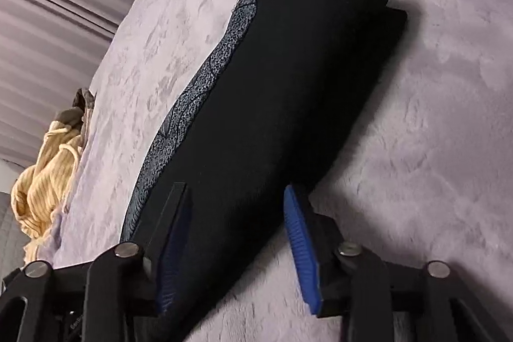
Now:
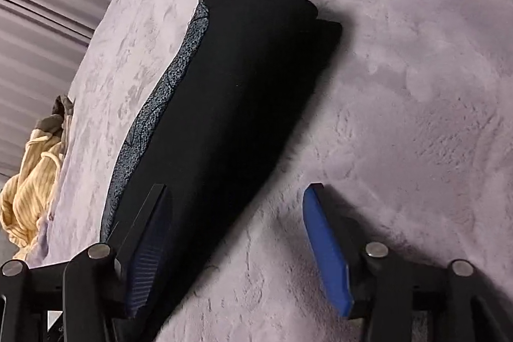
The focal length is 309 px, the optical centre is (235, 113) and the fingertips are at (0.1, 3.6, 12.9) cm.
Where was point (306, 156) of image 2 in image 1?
[370, 147]
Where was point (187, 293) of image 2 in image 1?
[225, 295]
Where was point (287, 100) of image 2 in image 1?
[348, 90]
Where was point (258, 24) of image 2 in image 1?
[320, 10]
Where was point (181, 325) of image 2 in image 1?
[216, 331]
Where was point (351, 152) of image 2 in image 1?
[423, 143]
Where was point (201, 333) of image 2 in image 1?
[241, 339]
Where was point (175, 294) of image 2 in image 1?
[214, 296]
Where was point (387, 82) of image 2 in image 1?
[459, 71]
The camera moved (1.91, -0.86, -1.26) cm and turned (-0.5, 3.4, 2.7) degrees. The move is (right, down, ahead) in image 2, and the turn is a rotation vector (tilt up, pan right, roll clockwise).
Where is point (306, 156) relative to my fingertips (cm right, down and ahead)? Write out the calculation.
Match in image 1: (370, 147)
Lens distortion: too large to triangulate
Estimated depth: about 13.5 cm
Right of the camera = (x - centre x) * depth / focal length = (306 - 235) * 13.5 / 309 = 3.1 cm
Down from the camera = (y - centre y) * depth / focal length = (156 - 113) * 13.5 / 309 = 1.9 cm
Offset = (right, down, depth) - fingertips = (3.1, 1.9, 13.5) - (0.1, 3.6, 12.9) = (3.0, -1.7, 0.6) cm
Would the fingertips close on that exact spot? maybe
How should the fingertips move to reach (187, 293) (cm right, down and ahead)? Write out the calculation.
Match in image 1: (225, 295)
Lens distortion: too large to triangulate
Estimated depth: about 16.0 cm
Right of the camera: about -2.9 cm
Down from the camera: about 10.7 cm
Offset = (right, down, depth) - fingertips = (-2.9, 10.7, 16.0) - (0.1, 3.6, 12.9) = (-3.0, 7.1, 3.1) cm
Would the fingertips close on that exact spot? no
